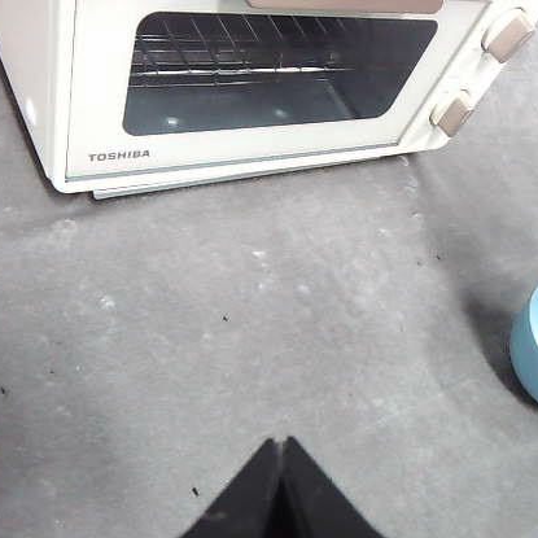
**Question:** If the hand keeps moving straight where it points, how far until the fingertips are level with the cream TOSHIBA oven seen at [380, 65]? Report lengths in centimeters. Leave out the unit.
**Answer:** 41.1

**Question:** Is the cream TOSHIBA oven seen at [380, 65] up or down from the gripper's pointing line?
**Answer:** up

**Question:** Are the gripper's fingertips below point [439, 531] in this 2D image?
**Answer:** no

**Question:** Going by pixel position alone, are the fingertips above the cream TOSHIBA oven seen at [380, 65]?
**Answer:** no

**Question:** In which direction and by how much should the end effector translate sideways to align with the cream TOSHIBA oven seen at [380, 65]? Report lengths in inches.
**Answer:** right: 3.1

